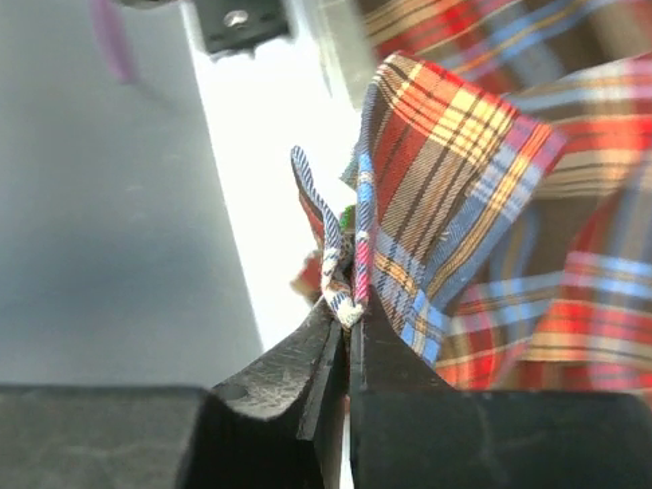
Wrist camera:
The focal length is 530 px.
Q1. Which is more close to camera, pixel (234, 432) or pixel (156, 362)? Tell me briefly.
A1. Going with pixel (234, 432).

Q2. 200 mm — is pixel (510, 52) closer than that to the camera? Write 1 for yes and 0 for no.
A2. 0

Q3. I'm checking: pixel (498, 40) further than 800 mm from the camera? Write 1 for yes and 0 for no.
A3. 0

Q4. How far away does pixel (561, 306) sit from the point where this was shot? (in millimetres) Tell me briefly.
A4. Estimated at 315 mm.

Q5. Give me the depth of pixel (163, 145). (in millimetres) Tell me briefly.
A5. It's roughly 405 mm from the lens.

Q6. What depth would a depth sensor at the camera report for pixel (631, 90)? (in millimetres) Tell me briefly.
A6. It's about 291 mm away.

Q7. I want to know how far pixel (631, 90) is from pixel (156, 362). (in millimetres) Tell me briefly.
A7. roughly 370 mm

